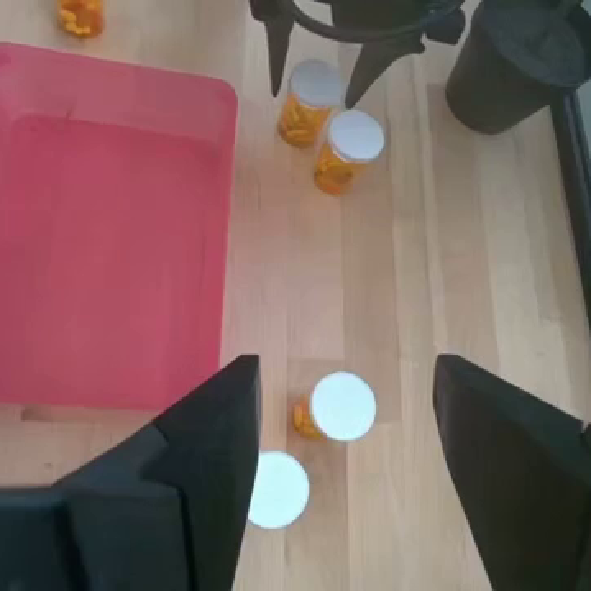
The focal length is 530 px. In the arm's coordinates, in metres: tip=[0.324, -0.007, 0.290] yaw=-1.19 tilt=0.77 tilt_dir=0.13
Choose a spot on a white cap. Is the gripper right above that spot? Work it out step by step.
White cap: pixel (343, 396)
Spot straight below the gripper: (203, 473)
Error right in the picture ≈ 0.085 m
Error up in the picture ≈ 0.047 m
Picture right, in the arm's axes = (cos(yaw), sin(yaw)) = (cos(-1.19), sin(-1.19)) = (0.372, -0.928)
Picture up, in the arm's axes = (-sin(yaw), cos(yaw)) = (0.928, 0.372)
Move = error right * picture right + error up * picture up = 0.085 * (0.372, -0.928) + 0.047 * (0.928, 0.372) = (0.075, -0.061) m
Goal = tip + move = (0.324, -0.007) + (0.075, -0.061) = (0.399, -0.068) m
Length of the move = sqrt(0.075^2 + (-0.061)^2) = 0.097 m
Lined up (within 0.02 m)? 0.097 >= 0.02, so no
